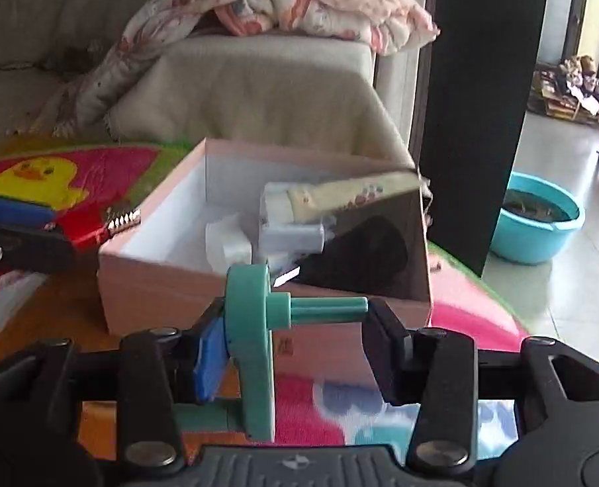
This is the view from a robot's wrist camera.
What's the spatial distance between the cream tube near (x=343, y=196) and the teal basin near (x=539, y=229), in inches?

Approximately 43.8 inches.

Based on this photo, what's the distance between the blanket near (x=276, y=4) and the teal plastic spool near (x=253, y=341), in inches?

Approximately 20.7 inches.

Taking 20 inches as the threshold, is the cream tube near (x=343, y=196) beyond it from the camera? (Y/N)

N.

From where this photo was taken, how far away is the spot at pixel (x=591, y=391), in inches?

Approximately 3.0 inches.

I need to know: is the teal plastic spool near (x=253, y=341) over 10 inches from the camera? (Y/N)

N.

If I'm looking through this camera, how far away is the teal basin near (x=539, y=229), in inches?

Approximately 50.4 inches.

